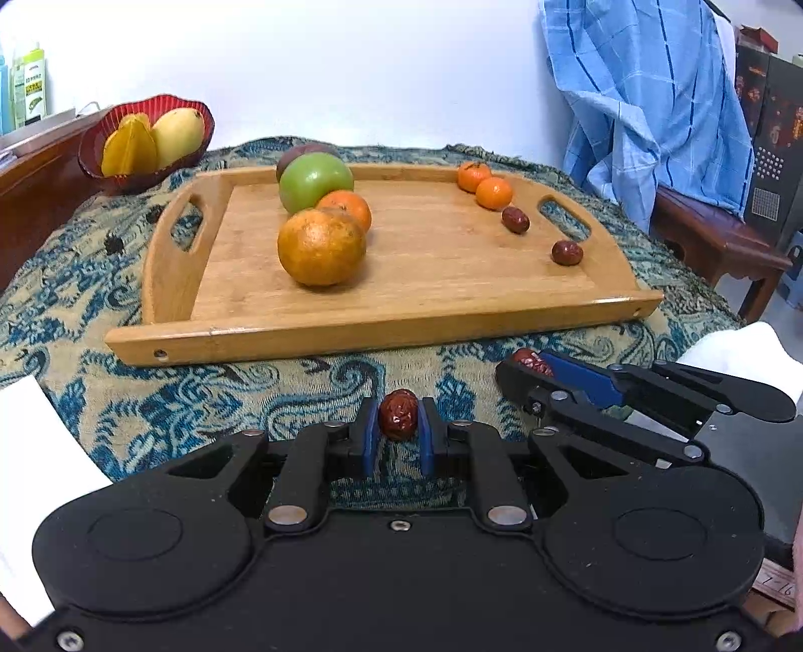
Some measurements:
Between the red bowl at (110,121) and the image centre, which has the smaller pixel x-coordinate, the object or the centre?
The object.
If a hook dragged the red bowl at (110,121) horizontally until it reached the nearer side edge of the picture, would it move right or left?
Left.
